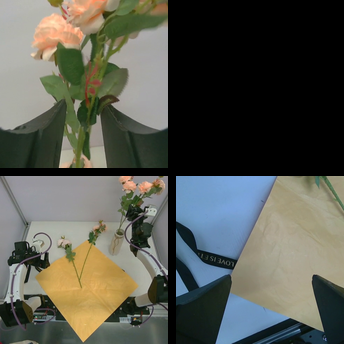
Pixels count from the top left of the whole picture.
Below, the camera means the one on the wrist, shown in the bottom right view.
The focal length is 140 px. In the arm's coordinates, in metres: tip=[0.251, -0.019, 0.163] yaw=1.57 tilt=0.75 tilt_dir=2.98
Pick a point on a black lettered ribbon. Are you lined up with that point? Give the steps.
Black lettered ribbon: at (212, 259)
Where the gripper would land if lowered vertically: (261, 260)
Error right in the image ≈ -0.099 m
Error up in the image ≈ 0.004 m
Image right, in the arm's axes = (cos(yaw), sin(yaw)) = (cos(1.57), sin(1.57)) = (0.001, 1.000)
Image up, in the arm's axes = (-sin(yaw), cos(yaw)) = (-1.000, 0.001)
Move = error right × image right + error up × image up = -0.099 × (0.001, 1.000) + 0.004 × (-1.000, 0.001) = (-0.004, -0.099) m
New position = tip + move = (0.251, -0.019) + (-0.004, -0.099) = (0.247, -0.118) m
Distance to move = √((-0.004)² + (-0.099)²) = 0.099 m
Lined up (within 0.02 m)? 0.099 ≥ 0.02, so no
